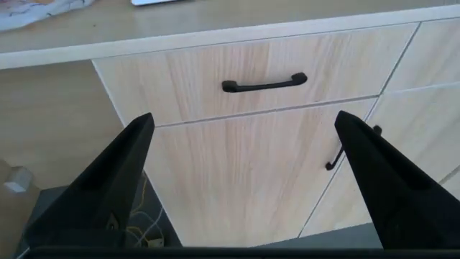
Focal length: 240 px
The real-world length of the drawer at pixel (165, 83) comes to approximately 471 millimetres.
